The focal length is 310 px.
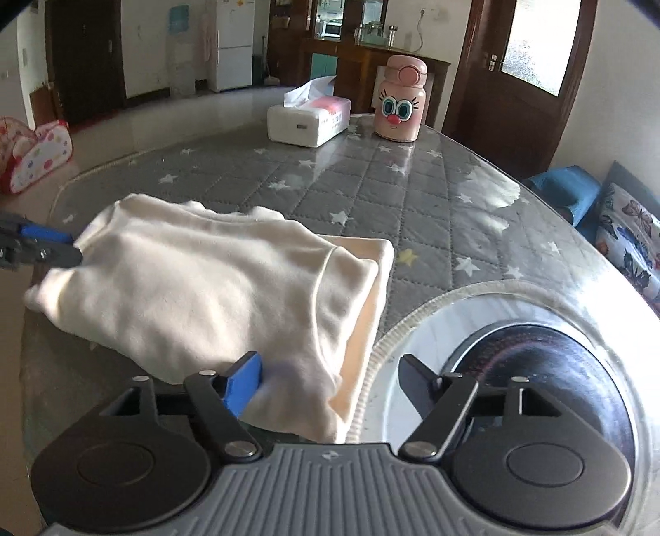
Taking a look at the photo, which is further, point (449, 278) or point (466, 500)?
point (449, 278)

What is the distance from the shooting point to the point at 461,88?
1.69 m

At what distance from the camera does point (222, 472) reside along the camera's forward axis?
4.6 cm

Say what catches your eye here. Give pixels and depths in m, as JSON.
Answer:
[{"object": "white fridge", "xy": [229, 41], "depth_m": 2.572}]

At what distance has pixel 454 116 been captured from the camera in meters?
1.86

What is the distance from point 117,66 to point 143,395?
14.379ft

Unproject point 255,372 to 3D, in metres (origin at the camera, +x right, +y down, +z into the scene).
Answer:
(-0.035, 0.040, 0.136)

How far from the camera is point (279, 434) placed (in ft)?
0.50

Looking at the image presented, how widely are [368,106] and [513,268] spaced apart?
5.622 ft

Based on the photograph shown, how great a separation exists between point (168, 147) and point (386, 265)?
1.290 feet

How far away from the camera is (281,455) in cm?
5.2

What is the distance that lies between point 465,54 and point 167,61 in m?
3.36

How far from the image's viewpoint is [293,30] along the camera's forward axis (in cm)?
281.7

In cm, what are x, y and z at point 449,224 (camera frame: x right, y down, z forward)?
(13.0, -6.7, 31.2)

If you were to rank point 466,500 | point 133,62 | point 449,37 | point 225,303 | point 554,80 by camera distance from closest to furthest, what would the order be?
point 466,500 → point 225,303 → point 554,80 → point 449,37 → point 133,62

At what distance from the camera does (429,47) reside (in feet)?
5.50

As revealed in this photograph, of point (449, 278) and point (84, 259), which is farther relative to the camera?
point (449, 278)

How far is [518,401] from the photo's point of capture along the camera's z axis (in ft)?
0.23
